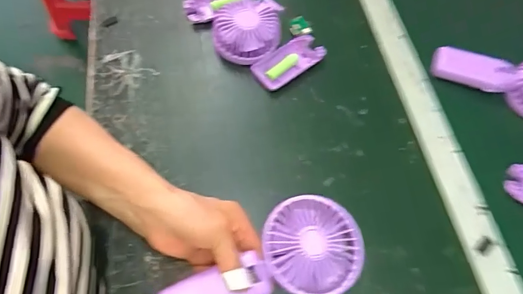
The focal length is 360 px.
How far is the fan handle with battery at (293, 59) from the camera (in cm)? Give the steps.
Edges: (261, 86), (321, 46)
True span ≈ 9.5 cm
Span in the image = √((321 - 261)² + (86 - 46)²) = 72 px
Distance from the camera = focal length × true span / span in the image = 360 × 9.5 / 72 = 47.5 cm
